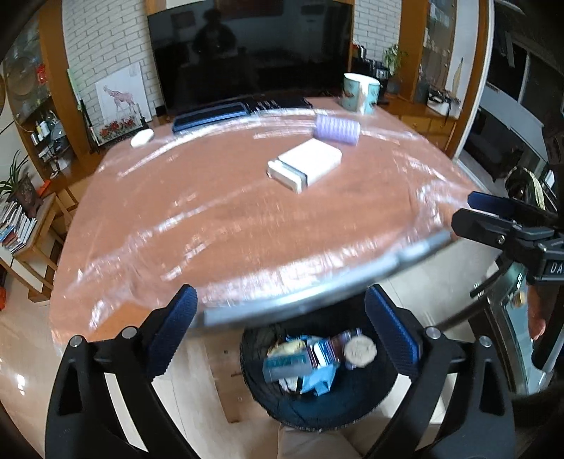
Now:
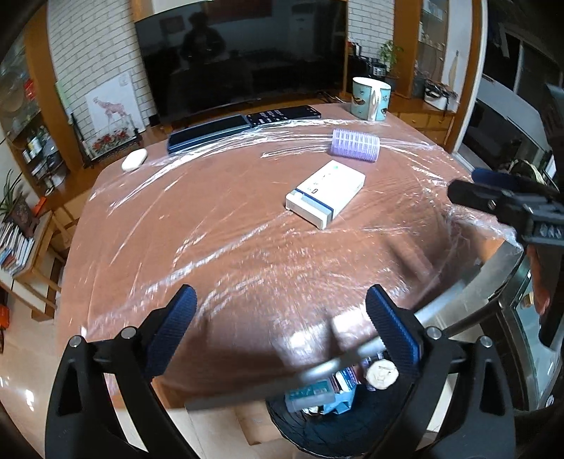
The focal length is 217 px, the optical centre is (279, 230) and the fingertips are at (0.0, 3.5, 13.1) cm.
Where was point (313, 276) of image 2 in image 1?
[285, 227]
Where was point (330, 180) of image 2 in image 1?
[308, 152]
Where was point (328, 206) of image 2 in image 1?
[303, 173]
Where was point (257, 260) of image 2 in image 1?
[238, 213]
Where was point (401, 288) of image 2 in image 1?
[366, 243]
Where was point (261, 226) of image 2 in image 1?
[245, 188]
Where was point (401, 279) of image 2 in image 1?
[367, 235]
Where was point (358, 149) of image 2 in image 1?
[340, 132]
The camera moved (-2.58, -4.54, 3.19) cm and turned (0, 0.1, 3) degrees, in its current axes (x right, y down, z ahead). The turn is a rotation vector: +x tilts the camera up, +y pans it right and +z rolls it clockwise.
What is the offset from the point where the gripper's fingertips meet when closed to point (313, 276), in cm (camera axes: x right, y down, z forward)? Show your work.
Match in image 1: (285, 227)
Lens distortion: small
With the camera's turn undone = (285, 227) rotated by (0, -0.1, -3) degrees = (284, 227)
Parallax in y = 227 - 276 = -49 px
Pixels from centre = 227 - 230 = -3 px
Depth = (focal length * move down - pixels from centre * move ahead) / parallax = (217 * (-4.54) - (-3) * 3.19) / (-49) = (-985.18 - (-9.57)) / (-49) = -975.61 / (-49) = 19.9 cm
Right of the camera = (x - centre x) * depth / focal length = (313 - 279) * 19.9 / 217 = 3.1 cm
Down from the camera = (y - centre y) * depth / focal length = (276 - 230) * 19.9 / 217 = 4.2 cm
From the fingertips = (right, down, depth) - fingertips = (3.1, 4.2, 19.9) - (0.0, 3.5, 13.1) = (3.1, 0.7, 6.8) cm
If I closed now, would that point be between the fingertips? no
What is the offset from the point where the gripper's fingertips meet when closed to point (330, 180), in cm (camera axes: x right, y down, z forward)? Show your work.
Match in image 1: (308, 152)
Lens distortion: too large to triangulate
Depth by eye ~ 24.3 cm
Right of the camera ~ 5.9 cm
Down from the camera ~ -5.8 cm
From the fingertips = (right, down, depth) - fingertips = (5.9, -5.8, 24.3) - (0.0, 3.5, 13.1) = (5.9, -9.3, 11.2) cm
If I closed now, would that point be between the fingertips? no
